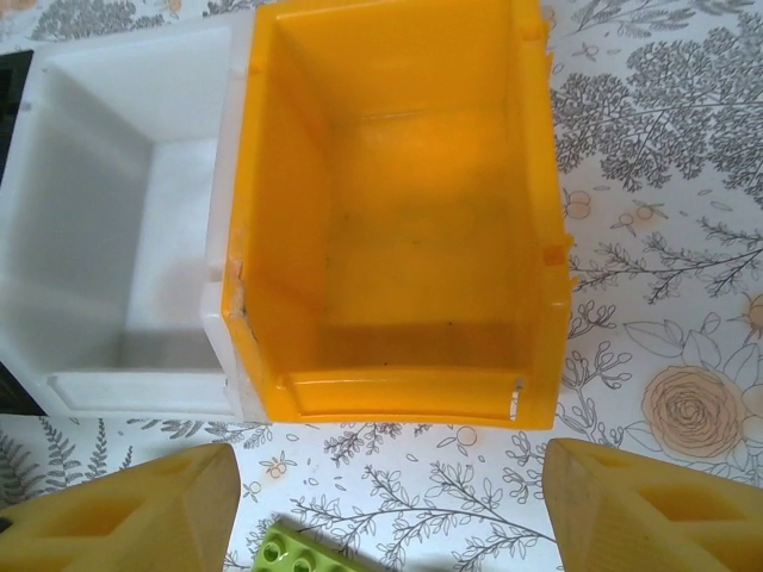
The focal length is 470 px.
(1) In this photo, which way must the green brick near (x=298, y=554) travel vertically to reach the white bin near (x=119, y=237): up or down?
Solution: up
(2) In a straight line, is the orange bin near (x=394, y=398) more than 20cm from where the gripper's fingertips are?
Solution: no
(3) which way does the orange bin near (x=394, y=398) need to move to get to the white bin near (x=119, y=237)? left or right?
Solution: left
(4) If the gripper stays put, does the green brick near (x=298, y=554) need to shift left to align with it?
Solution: no
